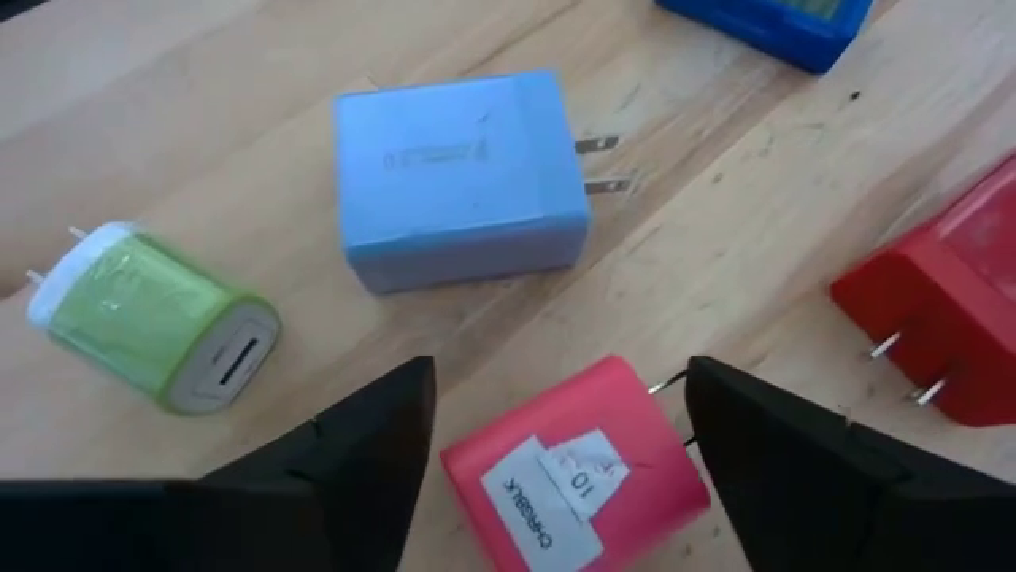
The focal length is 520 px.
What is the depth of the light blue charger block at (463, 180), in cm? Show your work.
Physical size ≈ 5.3 cm
Opposite edges: (338, 196), (579, 167)
Size in the image = √((579 - 338)² + (196 - 167)²) = 243 px
Distance from the camera = focal length · physical size / size in the image = 520 · 5.3 / 243 = 11.3 cm
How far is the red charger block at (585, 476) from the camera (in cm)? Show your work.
Physical size ≈ 3.6 cm
Opposite edges: (481, 539), (672, 426)
Size in the image = √((672 - 481)² + (539 - 426)²) = 222 px
Distance from the camera = focal length · physical size / size in the image = 520 · 3.6 / 222 = 8.4 cm
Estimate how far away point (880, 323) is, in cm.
12.6
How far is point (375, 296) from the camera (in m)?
0.130
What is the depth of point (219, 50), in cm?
15.9
